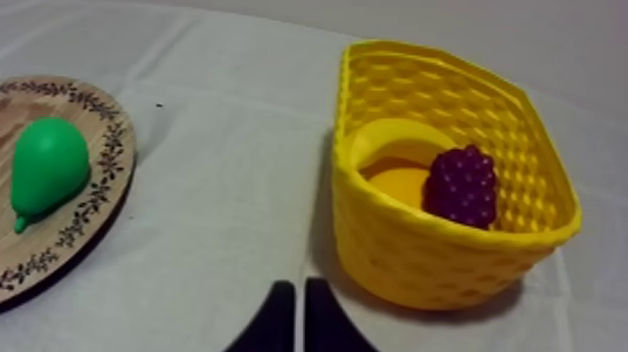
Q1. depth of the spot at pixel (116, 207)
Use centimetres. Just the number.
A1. 33.6

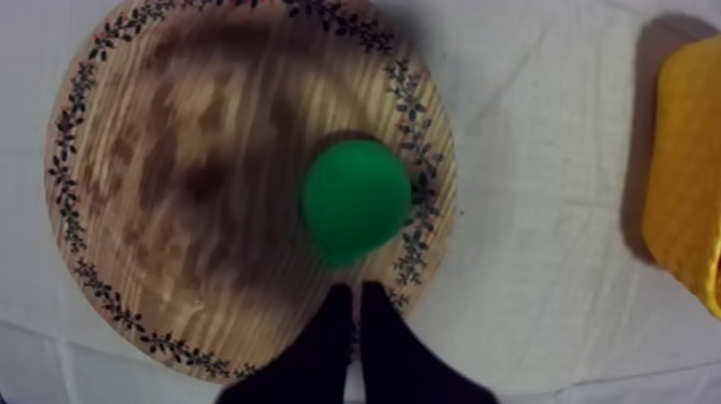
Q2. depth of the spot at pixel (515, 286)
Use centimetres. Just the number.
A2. 29.8

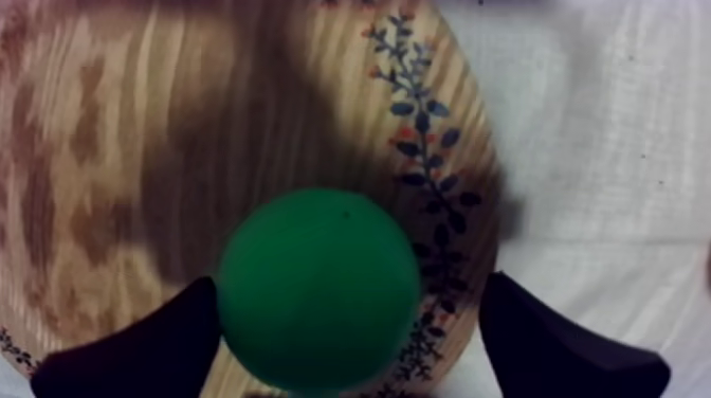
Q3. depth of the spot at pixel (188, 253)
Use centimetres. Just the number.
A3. 15.5

